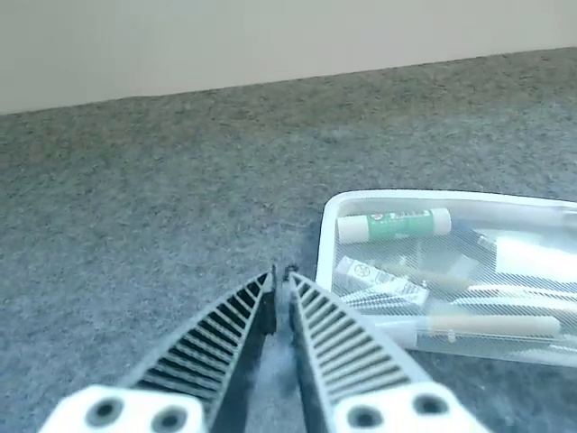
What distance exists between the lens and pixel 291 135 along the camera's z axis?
420 millimetres

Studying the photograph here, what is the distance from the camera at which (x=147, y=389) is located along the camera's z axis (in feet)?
0.273

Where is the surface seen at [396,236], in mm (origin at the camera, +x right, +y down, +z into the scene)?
(84, 17, 319)

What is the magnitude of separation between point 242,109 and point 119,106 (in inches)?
5.69

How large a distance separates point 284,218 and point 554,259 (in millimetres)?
202

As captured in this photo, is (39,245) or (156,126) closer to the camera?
(39,245)

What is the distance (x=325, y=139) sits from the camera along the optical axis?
414 millimetres

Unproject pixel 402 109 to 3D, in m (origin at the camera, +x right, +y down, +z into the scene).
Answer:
(0.125, -0.116, 0.449)

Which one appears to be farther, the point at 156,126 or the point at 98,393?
the point at 156,126

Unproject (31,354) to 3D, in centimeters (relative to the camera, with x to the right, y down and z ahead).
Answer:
(-16.2, 8.7, 25.6)

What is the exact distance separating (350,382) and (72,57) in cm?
48.7

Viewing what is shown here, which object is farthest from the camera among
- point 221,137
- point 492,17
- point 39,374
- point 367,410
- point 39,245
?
point 492,17

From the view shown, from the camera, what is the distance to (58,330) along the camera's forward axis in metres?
0.268

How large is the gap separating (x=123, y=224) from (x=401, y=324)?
228 mm

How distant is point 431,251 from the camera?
30.7 cm

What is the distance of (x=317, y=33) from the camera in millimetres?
466

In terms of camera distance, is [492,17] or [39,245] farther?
[492,17]

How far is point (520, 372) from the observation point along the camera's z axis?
0.243 meters

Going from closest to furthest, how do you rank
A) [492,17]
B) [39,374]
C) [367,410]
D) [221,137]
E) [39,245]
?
[367,410]
[39,374]
[39,245]
[221,137]
[492,17]

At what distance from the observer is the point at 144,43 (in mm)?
449

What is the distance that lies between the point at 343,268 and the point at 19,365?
218mm

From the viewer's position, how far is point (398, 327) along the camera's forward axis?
0.859 ft

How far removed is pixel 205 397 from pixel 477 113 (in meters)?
0.440
